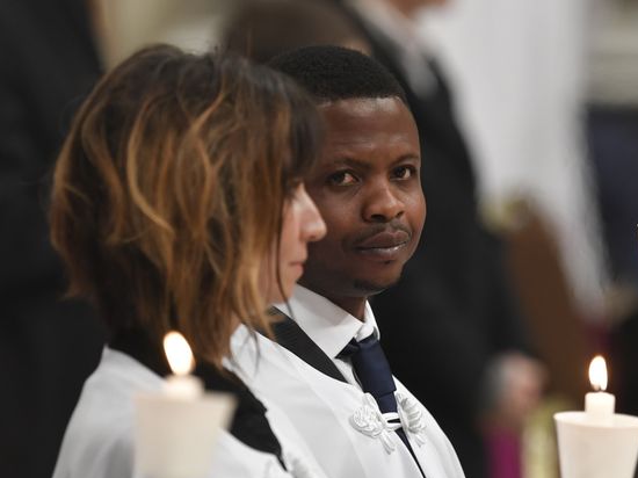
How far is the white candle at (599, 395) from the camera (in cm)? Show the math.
Endpoints: (599, 355), (599, 421)
Real size ≈ 5.7 cm
Size in pixels = 421 - 355 = 66 px
Focal length ≈ 5410 px
Depth = focal length · real size / size in pixels = 5410 · 5.7 / 66 = 467.2 cm
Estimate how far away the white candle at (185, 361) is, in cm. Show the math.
Endpoints: (169, 332), (187, 399)
Real size ≈ 5.8 cm
Size in pixels = √((187 - 169)² + (399 - 332)²) = 69 px
Depth = focal length · real size / size in pixels = 5410 · 5.8 / 69 = 454.8 cm
